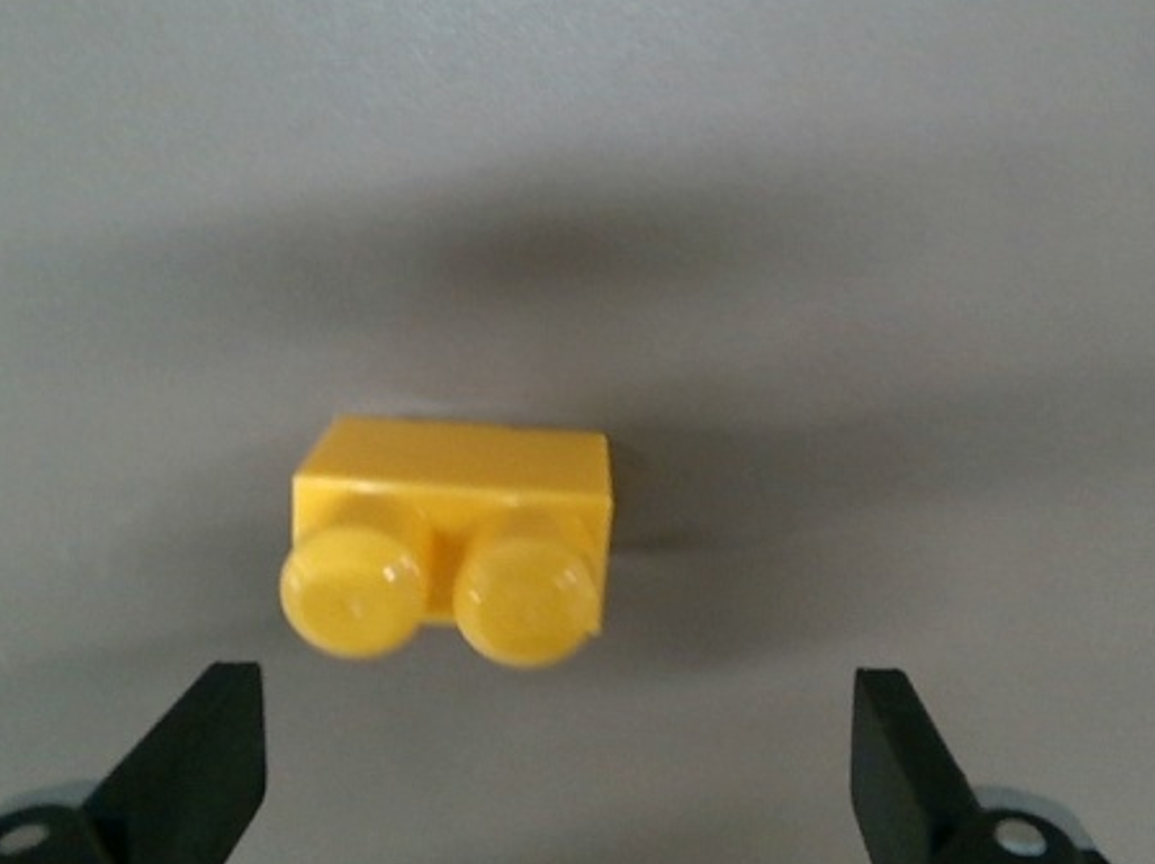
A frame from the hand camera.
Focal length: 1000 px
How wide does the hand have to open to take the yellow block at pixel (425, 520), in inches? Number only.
2.4
